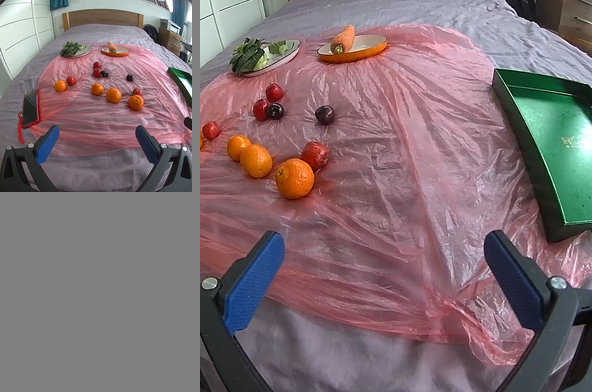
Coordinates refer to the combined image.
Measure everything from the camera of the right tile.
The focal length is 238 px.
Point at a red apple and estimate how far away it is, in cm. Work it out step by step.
Location: (314, 154)
Opposite edges: (305, 144), (325, 165)
Size in the image = sqrt((325 - 305)**2 + (165 - 144)**2) = 29 px
Real size ~ 3.4 cm
Depth = focal length * real size / size in the image = 238 * 3.4 / 29 = 27.9 cm
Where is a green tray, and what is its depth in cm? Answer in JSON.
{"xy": [584, 151], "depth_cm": 24.5}
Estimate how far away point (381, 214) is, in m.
0.21
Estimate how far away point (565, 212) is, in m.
0.19
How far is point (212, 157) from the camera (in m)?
0.29
